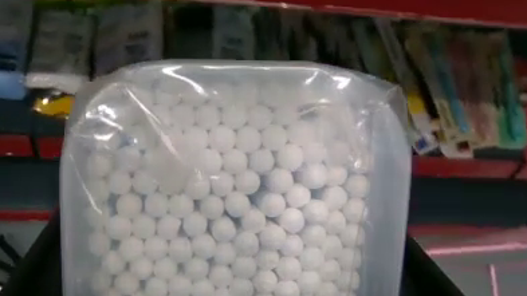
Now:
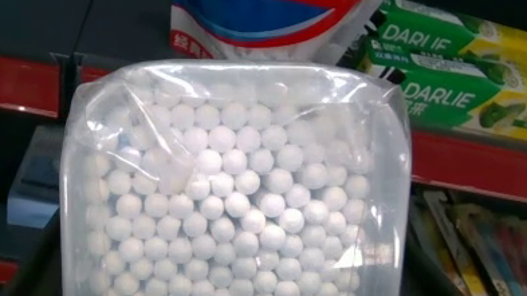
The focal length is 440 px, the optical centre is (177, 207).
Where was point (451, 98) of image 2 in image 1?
out of view
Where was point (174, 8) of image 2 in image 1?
out of view
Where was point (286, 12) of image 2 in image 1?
out of view
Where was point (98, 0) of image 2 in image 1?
out of view
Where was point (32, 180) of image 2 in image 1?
out of view
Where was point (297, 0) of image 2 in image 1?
out of view
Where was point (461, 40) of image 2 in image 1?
out of view
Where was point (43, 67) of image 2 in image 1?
out of view
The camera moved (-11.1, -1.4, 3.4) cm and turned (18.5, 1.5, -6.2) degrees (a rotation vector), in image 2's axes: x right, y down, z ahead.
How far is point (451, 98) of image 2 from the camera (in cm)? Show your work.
Match in image 1: out of view, so can't triangulate
Estimated depth ≈ 31.1 cm
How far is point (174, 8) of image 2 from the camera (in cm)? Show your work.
Match in image 1: out of view, so can't triangulate
Estimated depth ≈ 29.6 cm
